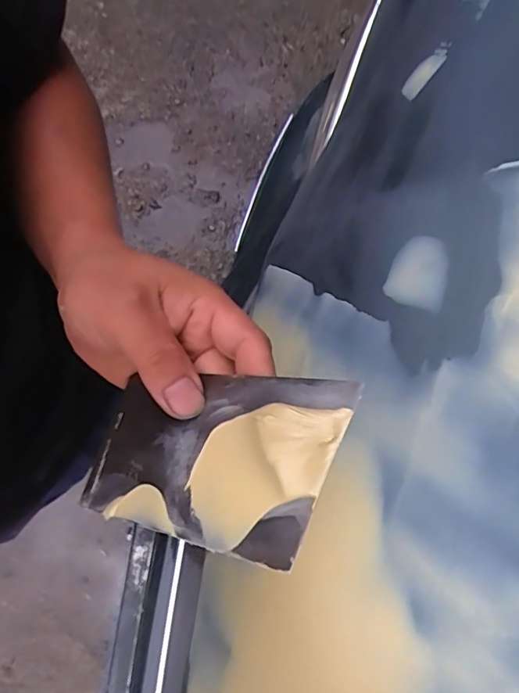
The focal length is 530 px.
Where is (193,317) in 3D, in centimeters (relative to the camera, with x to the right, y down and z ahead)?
(-3.1, -1.4, 25.4)

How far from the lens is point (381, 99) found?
35.6 centimetres

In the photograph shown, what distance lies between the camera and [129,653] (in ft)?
2.08

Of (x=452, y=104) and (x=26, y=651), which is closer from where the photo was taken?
(x=452, y=104)

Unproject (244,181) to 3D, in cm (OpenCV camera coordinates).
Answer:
(-3.9, -42.1, 136.2)

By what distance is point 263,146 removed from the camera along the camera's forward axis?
1373mm

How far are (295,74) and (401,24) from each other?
1.09 metres

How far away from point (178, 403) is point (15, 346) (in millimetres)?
175

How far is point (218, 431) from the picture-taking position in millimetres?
230

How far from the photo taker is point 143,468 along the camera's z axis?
9.80 inches

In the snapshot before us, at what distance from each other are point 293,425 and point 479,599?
0.13 metres

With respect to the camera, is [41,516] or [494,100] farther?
[41,516]

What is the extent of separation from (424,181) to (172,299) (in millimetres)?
165

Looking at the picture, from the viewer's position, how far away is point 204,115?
54.98 inches

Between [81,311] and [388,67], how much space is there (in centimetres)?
28.4

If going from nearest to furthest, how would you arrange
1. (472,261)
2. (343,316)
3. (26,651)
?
(472,261) → (343,316) → (26,651)

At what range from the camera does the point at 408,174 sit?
1.038 feet

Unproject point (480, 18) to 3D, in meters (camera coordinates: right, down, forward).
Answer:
(0.137, -0.203, 0.330)

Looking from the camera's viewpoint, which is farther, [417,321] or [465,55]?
[465,55]

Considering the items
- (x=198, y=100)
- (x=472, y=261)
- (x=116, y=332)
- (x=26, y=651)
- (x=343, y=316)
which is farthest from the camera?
(x=198, y=100)

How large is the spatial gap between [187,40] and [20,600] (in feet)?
4.76

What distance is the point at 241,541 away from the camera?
202 mm

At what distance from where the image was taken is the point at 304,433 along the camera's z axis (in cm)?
19.7
